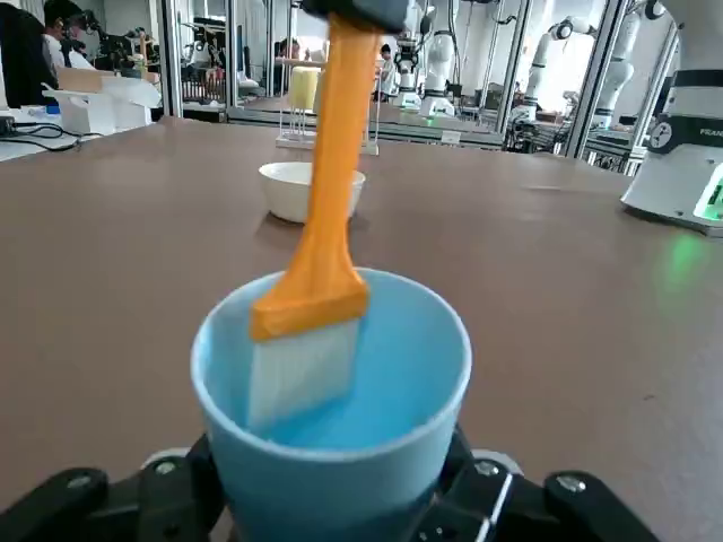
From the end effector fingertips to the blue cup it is 7.6 cm.
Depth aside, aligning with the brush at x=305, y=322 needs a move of 0.6 cm left and 4.4 cm up.
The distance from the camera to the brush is 11.6 cm.
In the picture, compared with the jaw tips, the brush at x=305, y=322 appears higher.
